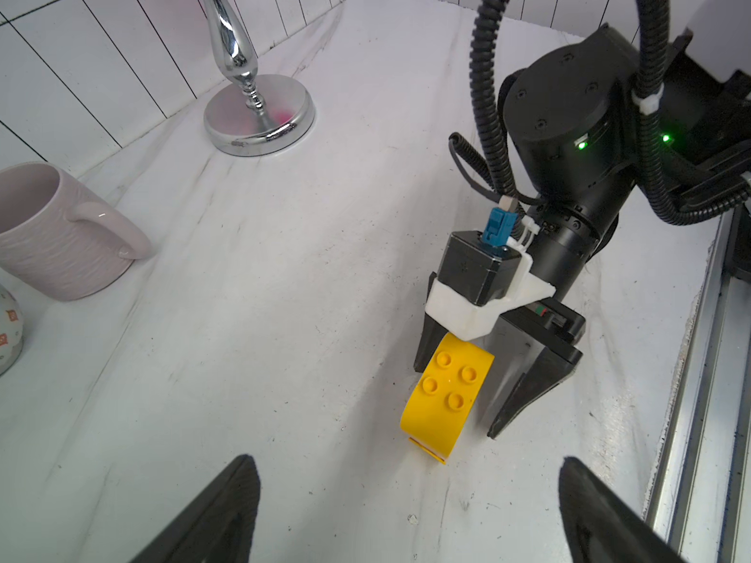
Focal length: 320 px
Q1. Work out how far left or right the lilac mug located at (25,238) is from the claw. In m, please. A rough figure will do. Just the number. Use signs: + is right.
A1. -0.32

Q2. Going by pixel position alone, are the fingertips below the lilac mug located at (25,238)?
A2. yes

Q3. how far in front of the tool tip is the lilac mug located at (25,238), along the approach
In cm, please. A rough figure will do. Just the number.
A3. 20

